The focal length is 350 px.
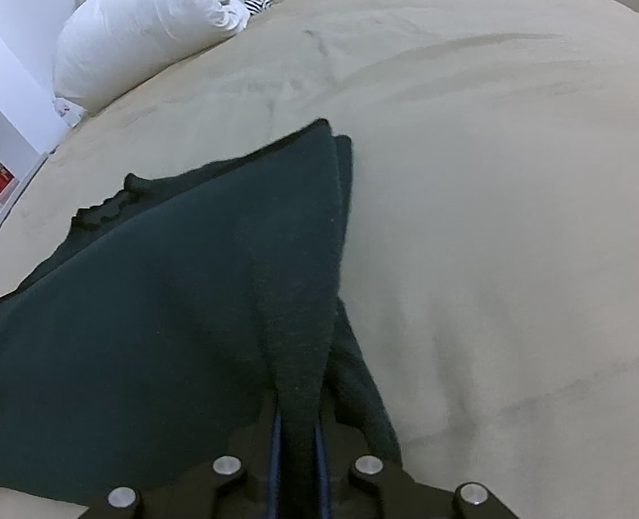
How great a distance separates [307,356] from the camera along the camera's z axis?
0.125 metres

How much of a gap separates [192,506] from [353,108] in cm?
30.7

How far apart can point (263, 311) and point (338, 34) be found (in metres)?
0.523

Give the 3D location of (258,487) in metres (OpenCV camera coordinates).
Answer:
(-0.013, 0.050, 0.064)

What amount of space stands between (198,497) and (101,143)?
2.489 ft

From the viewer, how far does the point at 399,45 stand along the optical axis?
0.377 m

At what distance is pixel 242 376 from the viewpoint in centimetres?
13.9

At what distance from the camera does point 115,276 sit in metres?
0.225

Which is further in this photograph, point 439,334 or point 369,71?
point 369,71

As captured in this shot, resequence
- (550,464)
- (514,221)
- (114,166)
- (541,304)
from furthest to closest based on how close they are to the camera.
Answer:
(114,166) → (514,221) → (541,304) → (550,464)

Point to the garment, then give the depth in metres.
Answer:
(152,314), 0.183 metres

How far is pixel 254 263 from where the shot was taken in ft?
0.576

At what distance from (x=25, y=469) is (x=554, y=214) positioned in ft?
1.201

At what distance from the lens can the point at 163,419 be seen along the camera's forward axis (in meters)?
0.138

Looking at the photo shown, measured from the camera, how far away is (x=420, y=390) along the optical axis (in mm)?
123

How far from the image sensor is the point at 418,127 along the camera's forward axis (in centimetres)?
23.9

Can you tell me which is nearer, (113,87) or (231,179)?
(231,179)

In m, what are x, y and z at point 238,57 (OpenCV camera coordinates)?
(-0.151, -0.410, 0.596)
